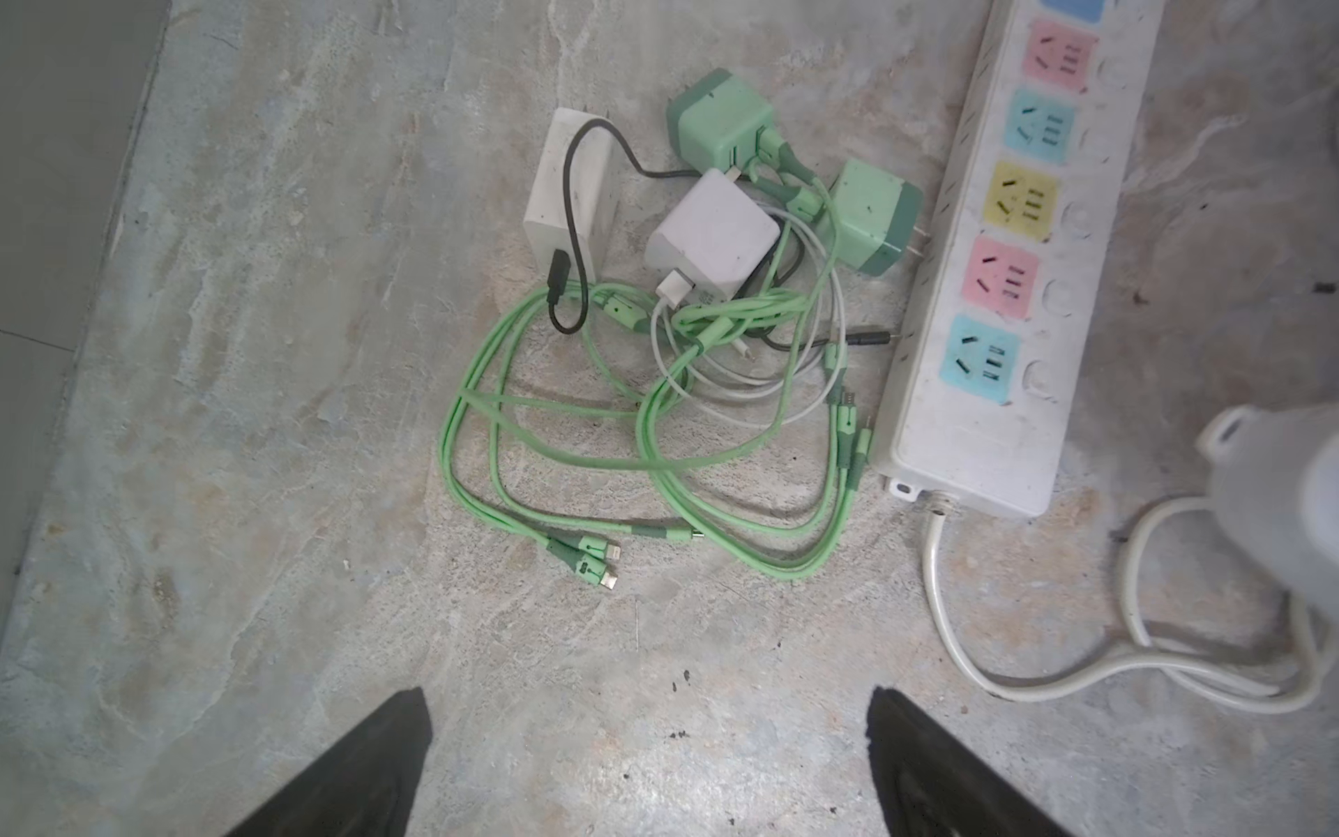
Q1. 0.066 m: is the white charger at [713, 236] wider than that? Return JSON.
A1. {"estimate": false}

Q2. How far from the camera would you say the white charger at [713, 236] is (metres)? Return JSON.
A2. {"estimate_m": 0.23}

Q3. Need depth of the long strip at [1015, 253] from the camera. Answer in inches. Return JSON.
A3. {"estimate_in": 9}

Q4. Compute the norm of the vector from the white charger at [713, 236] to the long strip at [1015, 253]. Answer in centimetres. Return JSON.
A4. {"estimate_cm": 15}

